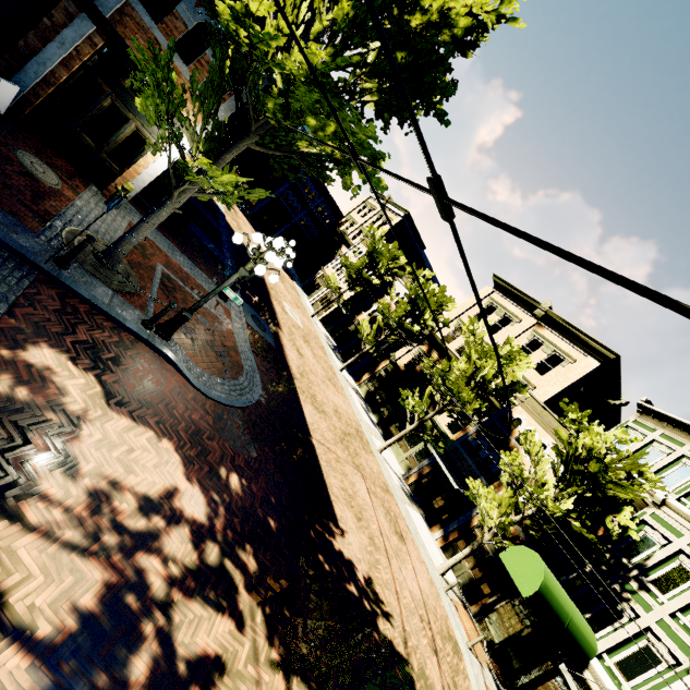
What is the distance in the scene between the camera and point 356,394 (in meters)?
27.8

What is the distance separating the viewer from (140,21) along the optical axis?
28.6ft

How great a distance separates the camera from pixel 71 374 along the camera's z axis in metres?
5.64

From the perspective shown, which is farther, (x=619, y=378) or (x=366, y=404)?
(x=366, y=404)

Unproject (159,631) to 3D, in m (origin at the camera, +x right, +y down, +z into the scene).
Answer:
(-2.33, 3.61, 4.37)

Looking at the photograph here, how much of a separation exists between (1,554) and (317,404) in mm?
13461

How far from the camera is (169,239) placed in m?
13.1

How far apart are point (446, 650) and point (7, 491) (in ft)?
45.3

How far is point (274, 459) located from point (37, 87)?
1127cm

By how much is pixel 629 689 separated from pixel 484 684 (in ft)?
15.3

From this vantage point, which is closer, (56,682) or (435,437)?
(56,682)

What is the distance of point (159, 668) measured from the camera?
13.5ft

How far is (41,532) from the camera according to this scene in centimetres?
395

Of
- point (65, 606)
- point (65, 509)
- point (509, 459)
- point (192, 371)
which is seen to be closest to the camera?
point (65, 606)

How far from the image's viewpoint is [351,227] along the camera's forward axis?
45.7m

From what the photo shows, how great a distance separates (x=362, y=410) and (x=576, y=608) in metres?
15.3

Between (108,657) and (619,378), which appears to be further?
(619,378)

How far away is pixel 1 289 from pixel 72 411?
2317mm

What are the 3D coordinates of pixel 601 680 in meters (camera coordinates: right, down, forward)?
(8.88, 11.65, 12.01)

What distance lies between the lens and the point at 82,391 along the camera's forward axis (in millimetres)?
5612

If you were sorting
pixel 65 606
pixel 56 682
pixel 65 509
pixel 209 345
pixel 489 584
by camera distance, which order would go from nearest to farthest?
pixel 56 682 < pixel 65 606 < pixel 65 509 < pixel 209 345 < pixel 489 584

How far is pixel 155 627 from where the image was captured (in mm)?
4351

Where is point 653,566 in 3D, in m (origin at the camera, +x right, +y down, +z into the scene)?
(12.45, 8.95, 14.00)
